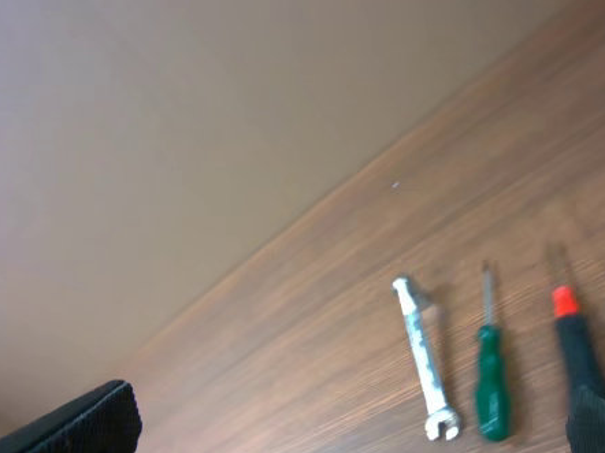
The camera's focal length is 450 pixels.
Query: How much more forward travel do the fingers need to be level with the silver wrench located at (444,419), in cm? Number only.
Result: 13.2
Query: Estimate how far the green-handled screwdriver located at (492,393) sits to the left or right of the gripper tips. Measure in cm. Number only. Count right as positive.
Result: +7.8
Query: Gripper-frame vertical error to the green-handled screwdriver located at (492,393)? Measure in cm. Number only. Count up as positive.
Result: -11.1
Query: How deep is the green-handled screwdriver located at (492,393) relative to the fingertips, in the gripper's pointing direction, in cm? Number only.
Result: 12.1
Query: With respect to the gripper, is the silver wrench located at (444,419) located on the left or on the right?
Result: right
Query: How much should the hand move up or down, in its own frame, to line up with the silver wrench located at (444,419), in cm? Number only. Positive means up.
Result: -14.2
